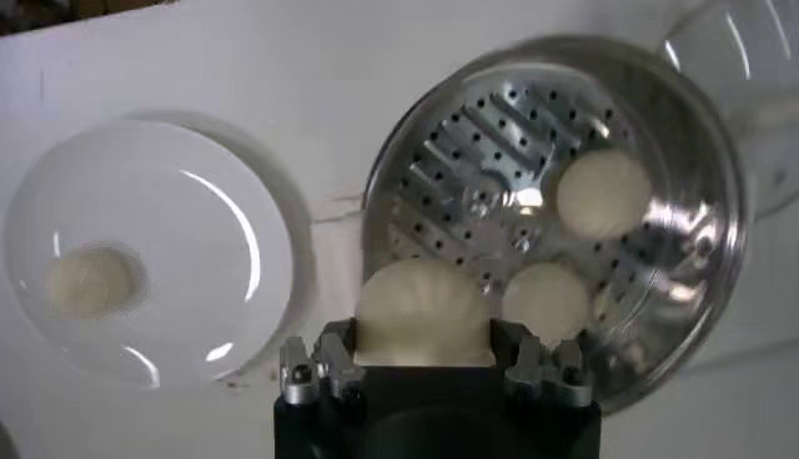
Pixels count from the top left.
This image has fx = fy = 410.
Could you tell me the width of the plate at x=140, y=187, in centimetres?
about 32.5cm
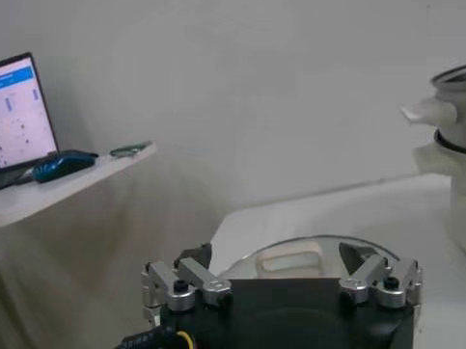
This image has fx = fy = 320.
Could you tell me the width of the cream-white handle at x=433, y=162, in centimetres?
about 3.5cm
